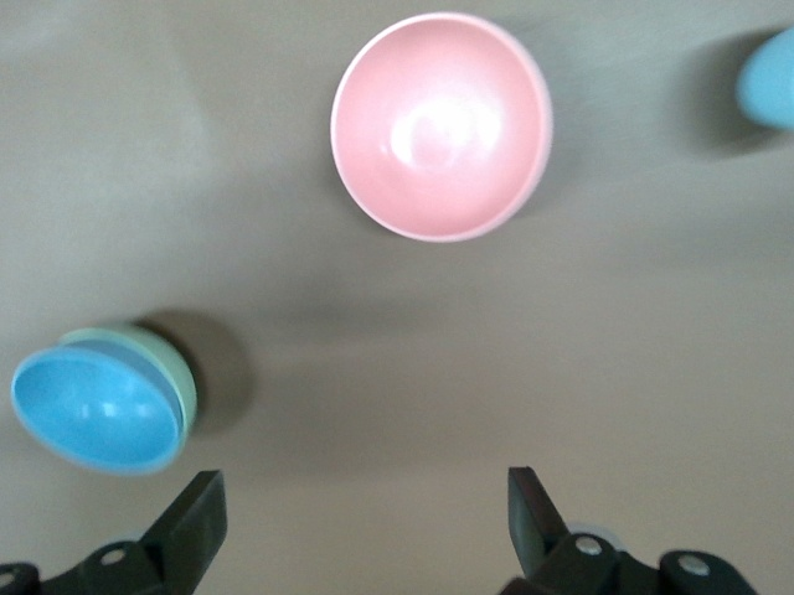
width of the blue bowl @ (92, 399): 14.4 centimetres
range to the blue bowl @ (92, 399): 44.1 centimetres
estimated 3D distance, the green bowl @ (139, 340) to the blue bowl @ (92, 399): 8.8 centimetres
